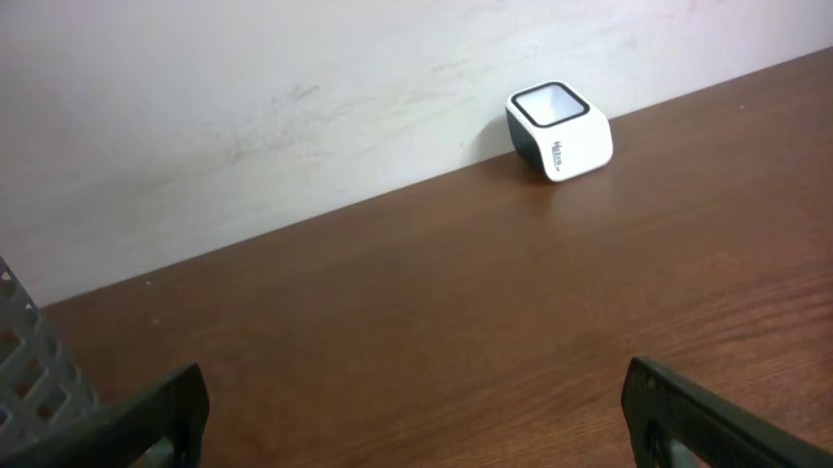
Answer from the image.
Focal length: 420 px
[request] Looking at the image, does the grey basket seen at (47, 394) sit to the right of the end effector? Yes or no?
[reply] No
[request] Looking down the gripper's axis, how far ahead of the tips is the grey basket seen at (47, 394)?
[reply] About 4.2 inches, forward only.
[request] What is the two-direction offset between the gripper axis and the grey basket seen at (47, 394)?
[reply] The gripper should go 8.5 inches to the left and 4.7 inches down.
